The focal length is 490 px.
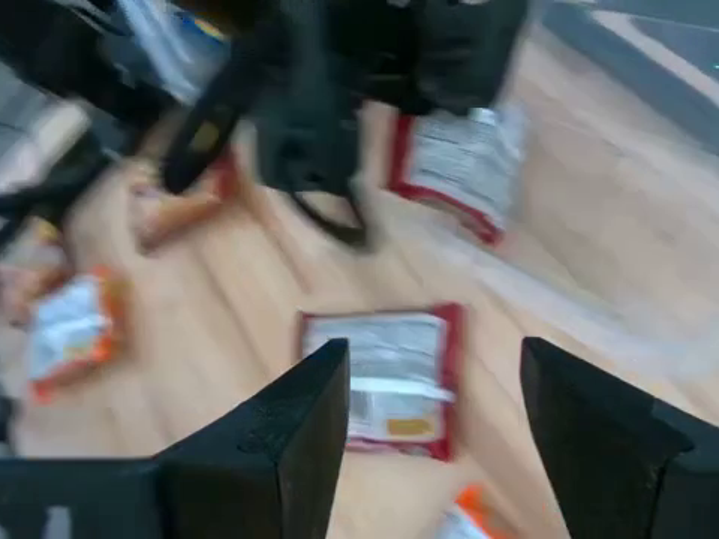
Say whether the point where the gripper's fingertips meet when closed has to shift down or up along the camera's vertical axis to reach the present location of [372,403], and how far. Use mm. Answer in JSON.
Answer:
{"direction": "down", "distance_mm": 83}

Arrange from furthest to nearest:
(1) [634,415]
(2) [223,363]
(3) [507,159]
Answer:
(2) [223,363] > (3) [507,159] > (1) [634,415]

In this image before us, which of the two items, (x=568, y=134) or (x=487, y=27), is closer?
(x=487, y=27)

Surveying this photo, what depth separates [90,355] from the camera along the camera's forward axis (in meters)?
0.527

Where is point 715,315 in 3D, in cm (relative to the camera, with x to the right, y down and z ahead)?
(24.1, 3.1, 30.9)

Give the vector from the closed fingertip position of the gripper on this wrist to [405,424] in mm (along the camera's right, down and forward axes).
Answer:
(15, 95, 249)

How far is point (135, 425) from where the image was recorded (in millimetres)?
521

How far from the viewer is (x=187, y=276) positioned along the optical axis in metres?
0.538

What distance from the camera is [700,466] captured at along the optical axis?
0.052 meters

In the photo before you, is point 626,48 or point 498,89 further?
point 626,48

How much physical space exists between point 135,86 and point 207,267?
246mm

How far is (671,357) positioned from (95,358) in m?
0.537

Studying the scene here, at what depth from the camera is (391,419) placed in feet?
1.182

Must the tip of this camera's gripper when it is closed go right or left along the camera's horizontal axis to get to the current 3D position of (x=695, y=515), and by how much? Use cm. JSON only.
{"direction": "right", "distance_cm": 1.9}

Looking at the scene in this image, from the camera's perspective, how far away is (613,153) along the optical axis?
364 mm

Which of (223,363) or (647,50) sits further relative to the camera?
(223,363)

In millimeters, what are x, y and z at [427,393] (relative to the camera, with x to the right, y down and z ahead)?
(51, 92, 357)

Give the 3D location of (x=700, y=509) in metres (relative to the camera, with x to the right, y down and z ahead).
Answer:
(0.038, 0.027, 0.051)

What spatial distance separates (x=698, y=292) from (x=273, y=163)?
29.4 cm

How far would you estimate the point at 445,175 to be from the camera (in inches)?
11.85

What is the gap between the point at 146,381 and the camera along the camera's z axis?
52.9 centimetres

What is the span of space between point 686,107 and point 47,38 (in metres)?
0.575

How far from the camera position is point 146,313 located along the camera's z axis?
55.3 cm

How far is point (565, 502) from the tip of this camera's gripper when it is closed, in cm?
3.8

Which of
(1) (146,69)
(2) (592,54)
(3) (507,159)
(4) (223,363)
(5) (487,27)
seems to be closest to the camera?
(5) (487,27)

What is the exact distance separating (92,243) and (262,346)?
304 mm

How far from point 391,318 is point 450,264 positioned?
0.224ft
